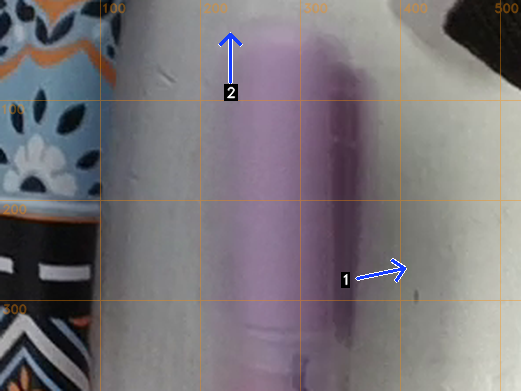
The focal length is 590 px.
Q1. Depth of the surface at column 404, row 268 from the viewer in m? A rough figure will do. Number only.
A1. 0.10

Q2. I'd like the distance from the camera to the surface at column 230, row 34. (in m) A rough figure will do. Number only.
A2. 0.10

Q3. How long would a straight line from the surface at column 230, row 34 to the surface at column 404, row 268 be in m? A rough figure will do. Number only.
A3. 0.05

